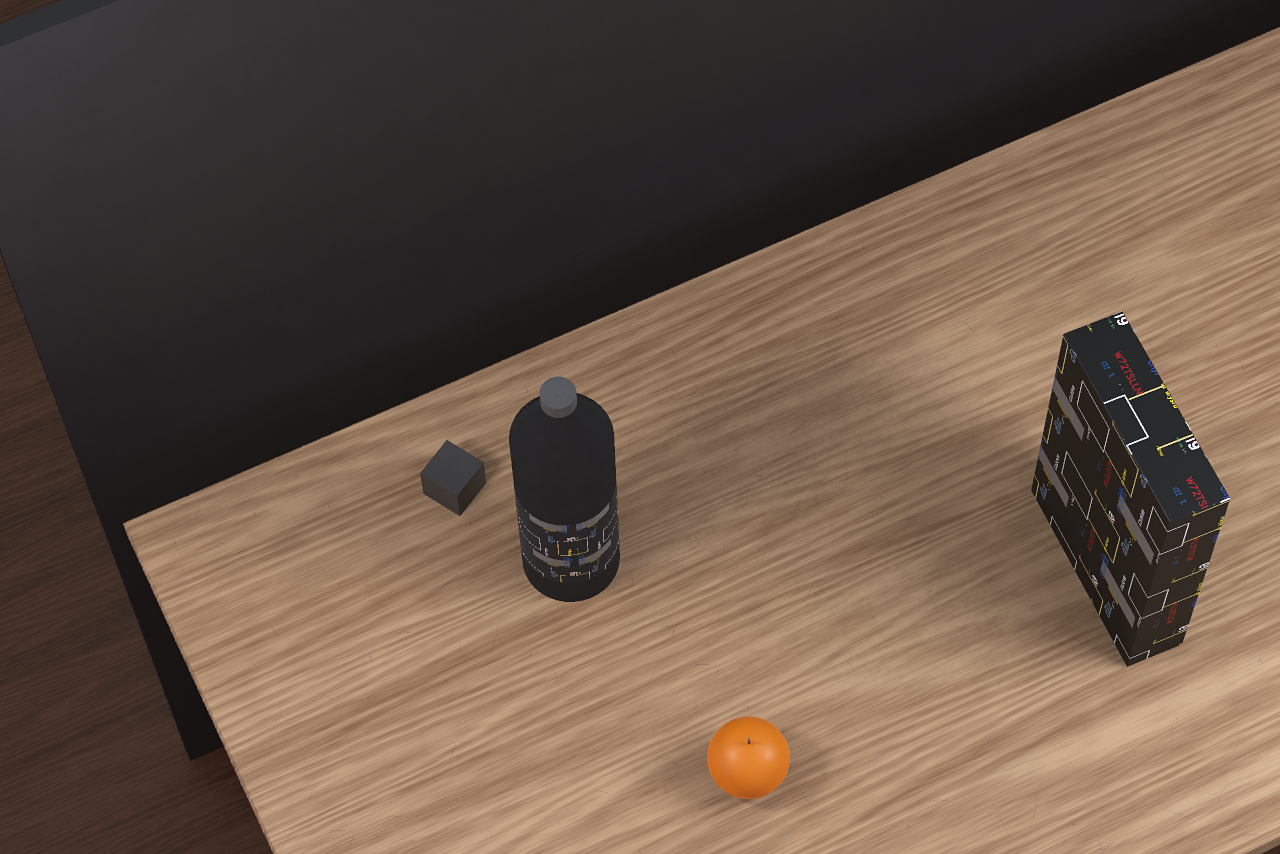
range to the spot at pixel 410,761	9.1 feet.
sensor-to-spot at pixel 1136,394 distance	8.6 feet.
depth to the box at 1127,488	8.6 feet.
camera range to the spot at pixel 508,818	9.0 feet.
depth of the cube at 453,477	9.4 feet.
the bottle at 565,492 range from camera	8.7 feet.
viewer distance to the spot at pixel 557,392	8.5 feet.
